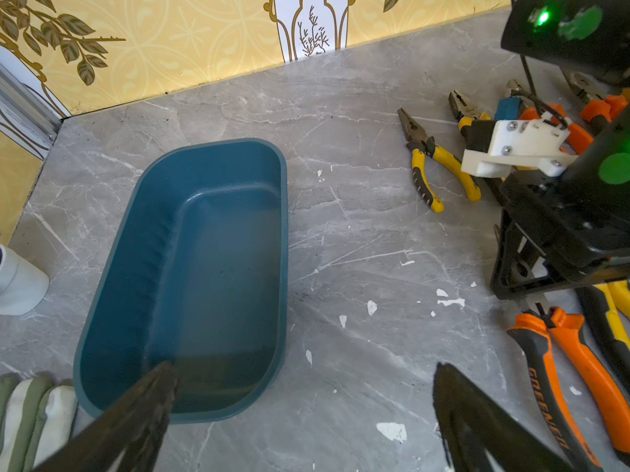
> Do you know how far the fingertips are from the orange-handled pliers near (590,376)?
Measured from the fingertips, the orange-handled pliers near (590,376) is 24.3 centimeters away.
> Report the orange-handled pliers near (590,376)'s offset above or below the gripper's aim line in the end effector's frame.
The up/down offset of the orange-handled pliers near (590,376) from the tool axis, in the gripper's own frame, is 9.2 centimeters down.
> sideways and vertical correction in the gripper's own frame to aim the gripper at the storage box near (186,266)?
The in-plane displacement from the gripper axis to the storage box near (186,266) amounts to 12.9 centimeters left and 8.2 centimeters down.
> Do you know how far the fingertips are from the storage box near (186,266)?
Measured from the fingertips, the storage box near (186,266) is 24.1 centimeters away.
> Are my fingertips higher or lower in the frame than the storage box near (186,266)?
In the frame, the fingertips appear lower than the storage box near (186,266).
